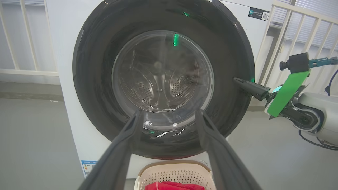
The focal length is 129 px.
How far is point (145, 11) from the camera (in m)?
0.296
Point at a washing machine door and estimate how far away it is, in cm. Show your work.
Location: (226, 65)
Endpoints: (73, 79), (254, 79)
Apparent size = 254 − 73 = 181 px
Real size ≈ 49.6 cm
Depth = focal length × real size / apparent size = 129 × 49.6 / 181 = 35.4 cm
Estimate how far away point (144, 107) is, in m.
0.473
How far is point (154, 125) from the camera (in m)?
0.469
